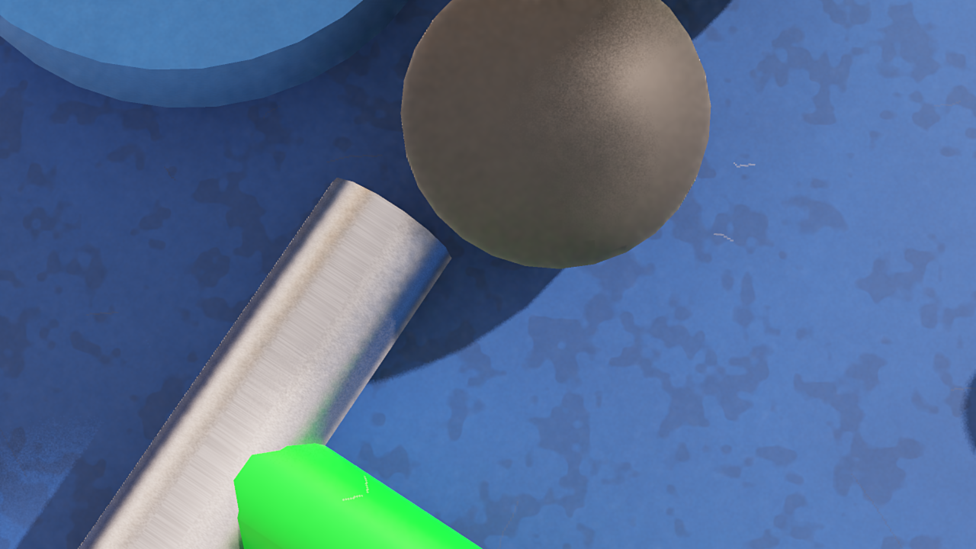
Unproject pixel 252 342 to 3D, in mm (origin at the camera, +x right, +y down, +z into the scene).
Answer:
(-43, 12, 396)

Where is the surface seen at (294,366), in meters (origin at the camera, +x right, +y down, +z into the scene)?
(-0.035, 0.017, 0.393)

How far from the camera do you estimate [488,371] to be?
42.0cm

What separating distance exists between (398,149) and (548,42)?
6.3 centimetres

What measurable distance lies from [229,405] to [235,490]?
0.050 feet

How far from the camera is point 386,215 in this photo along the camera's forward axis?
0.400 meters

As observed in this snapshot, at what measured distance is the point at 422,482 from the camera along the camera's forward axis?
0.415m

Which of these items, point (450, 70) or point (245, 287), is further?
point (245, 287)

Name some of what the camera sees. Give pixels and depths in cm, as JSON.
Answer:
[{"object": "ball", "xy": [555, 124], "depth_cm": 37.4}]

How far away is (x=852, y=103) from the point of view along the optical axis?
17.04 inches

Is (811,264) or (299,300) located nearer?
(299,300)

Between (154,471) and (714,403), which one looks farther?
(714,403)

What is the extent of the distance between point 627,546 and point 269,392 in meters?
0.075

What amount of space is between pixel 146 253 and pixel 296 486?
0.064m

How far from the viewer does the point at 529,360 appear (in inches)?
16.57

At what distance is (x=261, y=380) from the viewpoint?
0.393 meters

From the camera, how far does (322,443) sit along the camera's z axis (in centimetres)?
40.2

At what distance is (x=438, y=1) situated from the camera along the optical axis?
0.437m
